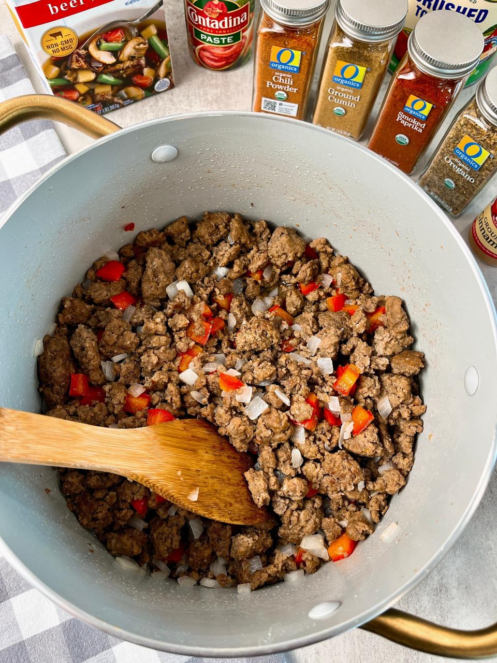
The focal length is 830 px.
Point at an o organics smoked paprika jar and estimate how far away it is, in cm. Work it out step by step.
Pixel: (425, 85)
Edges: (389, 160), (461, 14)
Size in pixels = sqrt((461 - 389)^2 + (160 - 14)^2) = 163 px
Real size: about 9.8 cm
Distance = focal length * real size / size in pixels = 830 * 9.8 / 163 = 49.9 cm
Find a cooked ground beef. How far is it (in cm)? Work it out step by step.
Pixel: (266, 366)
Edges: (83, 281), (388, 496)
Size in pixels = sqrt((388 - 83)^2 + (496 - 281)^2) = 373 px
Real size: about 22.7 cm
Distance = focal length * real size / size in pixels = 830 * 22.7 / 373 = 50.5 cm
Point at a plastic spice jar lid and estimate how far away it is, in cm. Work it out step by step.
Pixel: (446, 44)
Edges: (409, 38), (482, 49)
Size in pixels = sqrt((482 - 409)^2 + (49 - 38)^2) = 74 px
Real size: about 4.3 cm
Distance = focal length * real size / size in pixels = 830 * 4.3 / 74 = 48.2 cm
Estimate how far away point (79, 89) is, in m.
0.56
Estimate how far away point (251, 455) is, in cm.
50.3
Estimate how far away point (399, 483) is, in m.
0.48
